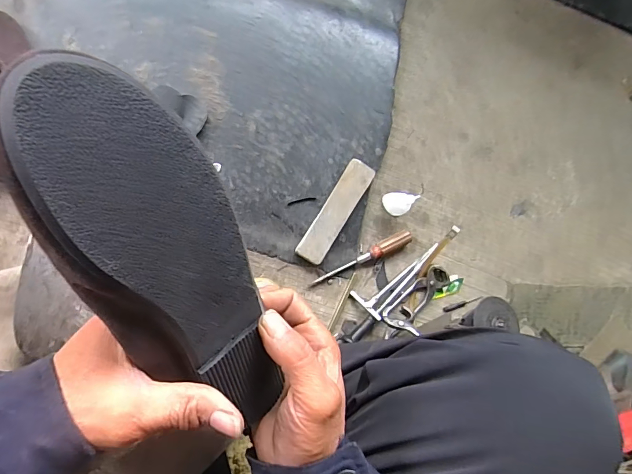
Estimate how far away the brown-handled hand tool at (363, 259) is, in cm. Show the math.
Edge pixels: (309, 287), (412, 235)
Actual size across the line of sight ≈ 19.4 cm
Size in the image = sqrt((412 - 309)^2 + (287 - 235)^2) = 115 px
Focal length ≈ 390 px
Depth = focal length * actual size / size in the image = 390 * 19.4 / 115 = 65.8 cm
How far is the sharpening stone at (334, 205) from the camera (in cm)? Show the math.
Edge pixels: (365, 163), (305, 260)
Actual size across the line of sight ≈ 18.9 cm
Size in the image = sqrt((365 - 305)^2 + (260 - 163)^2) = 114 px
Depth = focal length * actual size / size in the image = 390 * 18.9 / 114 = 64.7 cm
